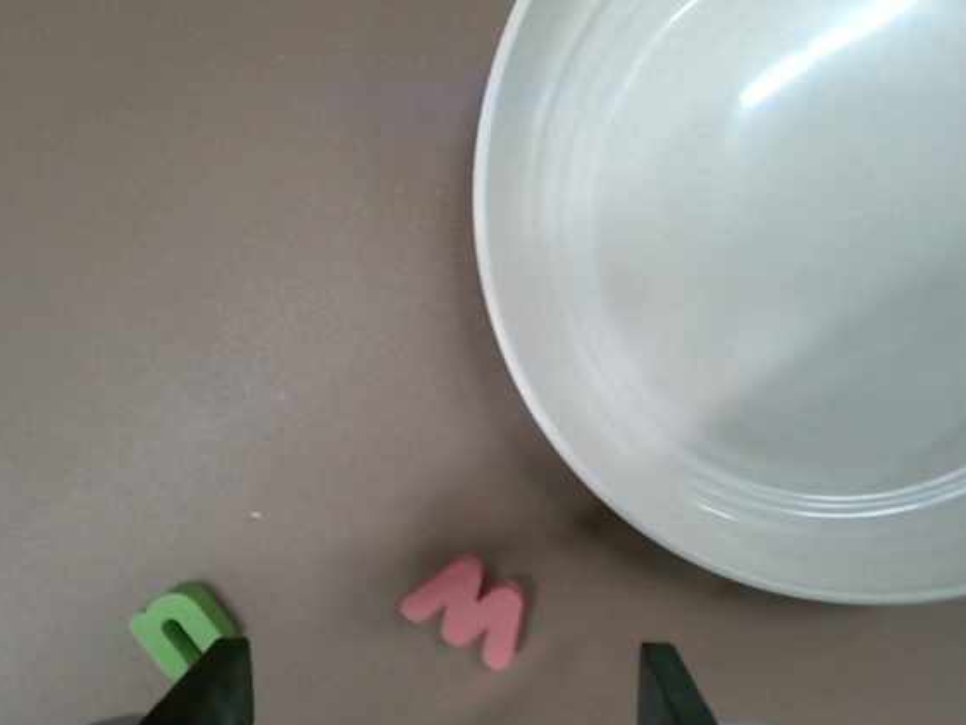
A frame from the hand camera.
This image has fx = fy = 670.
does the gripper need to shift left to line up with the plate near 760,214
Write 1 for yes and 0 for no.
0
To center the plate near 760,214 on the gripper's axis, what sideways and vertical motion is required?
Right by 8.1 centimeters, up by 11.1 centimeters.
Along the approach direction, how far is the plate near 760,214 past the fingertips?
Roughly 2.2 centimeters.
